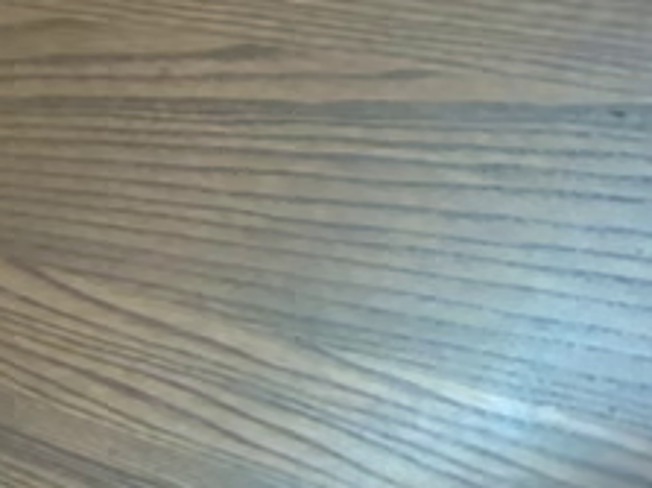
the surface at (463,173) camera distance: 38.8 centimetres
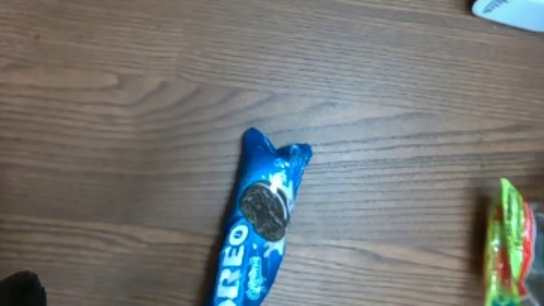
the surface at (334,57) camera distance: 43.3 centimetres
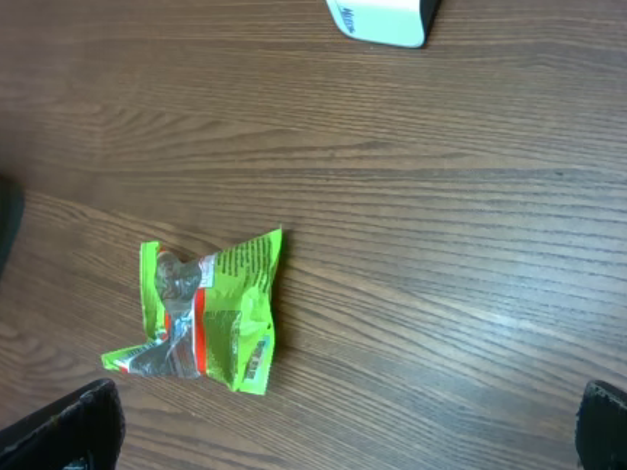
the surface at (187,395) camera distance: 45.3 centimetres
